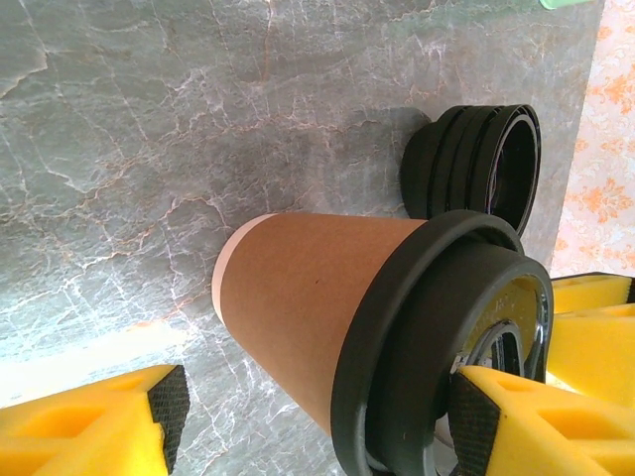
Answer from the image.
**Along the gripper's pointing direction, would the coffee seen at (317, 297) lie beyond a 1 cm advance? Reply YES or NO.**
YES

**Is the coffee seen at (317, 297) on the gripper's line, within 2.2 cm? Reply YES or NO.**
YES

